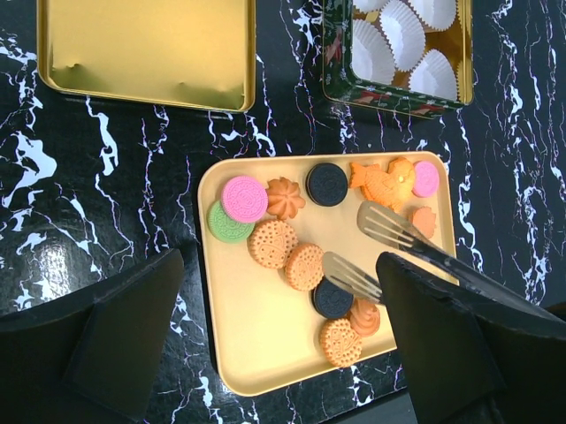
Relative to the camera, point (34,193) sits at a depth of 27 cm.
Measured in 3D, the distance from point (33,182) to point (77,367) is 25 cm.
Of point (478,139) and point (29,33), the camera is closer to point (29,33).
